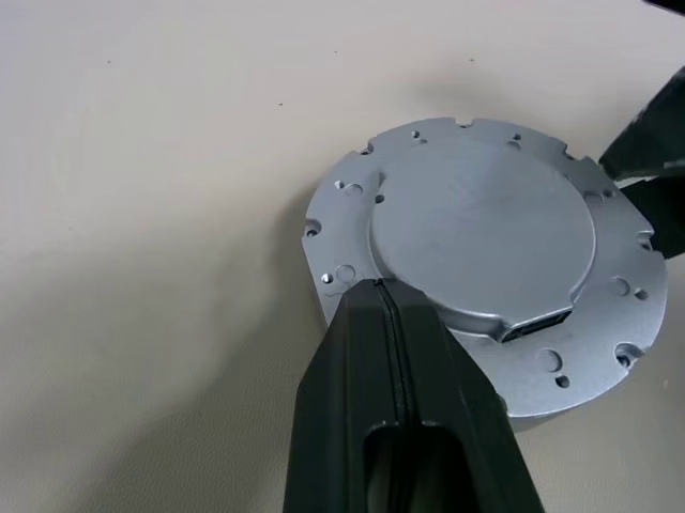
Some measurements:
Input: Say the depth of the spot at pixel (609, 485). Give it in cm.
Output: Approx. 12.2 centimetres.
Input: Depth ordering question: the spot at pixel (552, 312) in front of the spot at pixel (652, 167) relative to the camera? Yes or no?
Output: Yes.
Input: Need depth of the lid @ (482, 219) from the camera. Give it in cm.
Output: Approx. 11.2 centimetres.
